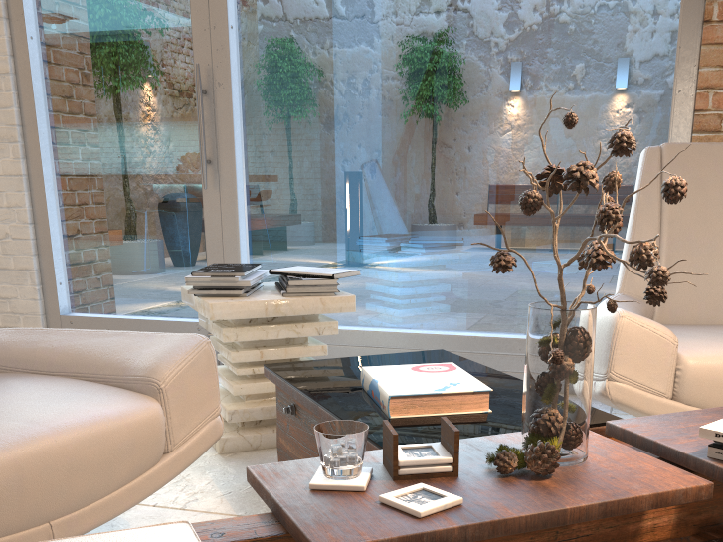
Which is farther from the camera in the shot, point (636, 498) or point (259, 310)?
point (259, 310)

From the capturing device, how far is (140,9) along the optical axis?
4.18 meters

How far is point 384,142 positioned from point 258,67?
65 centimetres

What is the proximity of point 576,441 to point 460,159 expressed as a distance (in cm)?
242

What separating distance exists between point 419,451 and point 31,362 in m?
1.07

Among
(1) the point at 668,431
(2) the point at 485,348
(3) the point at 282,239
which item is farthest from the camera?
(3) the point at 282,239

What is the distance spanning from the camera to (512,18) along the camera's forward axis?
366 centimetres

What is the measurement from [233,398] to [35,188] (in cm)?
192

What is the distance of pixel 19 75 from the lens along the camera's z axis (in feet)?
14.2

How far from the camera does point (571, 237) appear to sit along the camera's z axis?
3.65 m

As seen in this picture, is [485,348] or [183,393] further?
[485,348]

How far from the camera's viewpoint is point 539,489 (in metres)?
1.37

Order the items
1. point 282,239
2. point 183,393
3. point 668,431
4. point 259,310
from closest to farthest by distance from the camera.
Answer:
point 668,431 → point 183,393 → point 259,310 → point 282,239

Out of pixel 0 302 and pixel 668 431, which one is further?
pixel 0 302

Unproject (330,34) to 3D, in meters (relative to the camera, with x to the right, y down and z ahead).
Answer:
(-0.12, -0.96, 3.91)

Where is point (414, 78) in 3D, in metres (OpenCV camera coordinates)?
(0.22, -0.77, 3.81)

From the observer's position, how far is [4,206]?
4.41m

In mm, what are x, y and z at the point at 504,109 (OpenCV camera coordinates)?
(581, -632, 3703)

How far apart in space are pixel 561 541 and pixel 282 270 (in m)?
1.80

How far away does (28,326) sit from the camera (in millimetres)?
4455

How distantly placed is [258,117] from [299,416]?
1983 mm

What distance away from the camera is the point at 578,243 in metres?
3.65

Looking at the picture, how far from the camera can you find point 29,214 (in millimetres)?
4385
